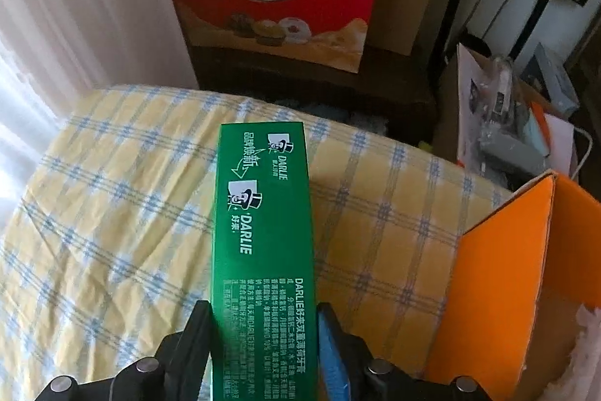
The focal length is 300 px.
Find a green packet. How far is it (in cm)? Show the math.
Location: (263, 297)
Edge pixels: (216, 331), (316, 331)
Apparent size = 316 - 216 = 100 px
Actual size: about 3.7 cm
Distance from the camera = focal length * actual size / apparent size = 300 * 3.7 / 100 = 11.1 cm
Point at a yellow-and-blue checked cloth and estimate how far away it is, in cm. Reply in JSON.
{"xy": [100, 266], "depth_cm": 17.8}
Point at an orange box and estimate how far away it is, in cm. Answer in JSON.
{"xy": [507, 310], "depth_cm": 8.7}
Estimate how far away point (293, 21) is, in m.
0.378
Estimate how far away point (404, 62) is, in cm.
44.8
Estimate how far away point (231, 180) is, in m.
0.126
